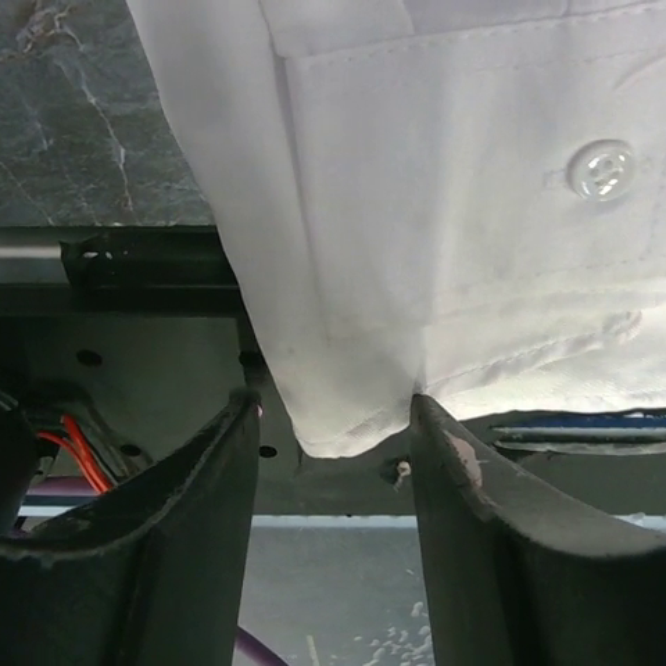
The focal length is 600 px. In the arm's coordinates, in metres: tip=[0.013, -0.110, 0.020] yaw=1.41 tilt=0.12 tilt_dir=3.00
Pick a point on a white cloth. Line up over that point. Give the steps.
White cloth: at (383, 121)
Where the gripper would land: (330, 406)
Offset right in the picture: about 0.010 m
Offset up in the picture: about 0.072 m
Picture right, in the arm's axes = (cos(yaw), sin(yaw)) = (cos(1.41), sin(1.41)) = (0.160, 0.987)
Picture up, in the arm's axes = (-sin(yaw), cos(yaw)) = (-0.987, 0.160)
Move = offset right * picture right + offset up * picture up = 0.010 * (0.160, 0.987) + 0.072 * (-0.987, 0.160) = (-0.069, 0.021) m
Goal = tip + move = (0.013, -0.110) + (-0.069, 0.021) = (-0.056, -0.089) m
Length of the move = sqrt((-0.069)^2 + 0.021^2) = 0.072 m
Lined up to begin with (within 0.02 m)? 0.072 >= 0.02, so no
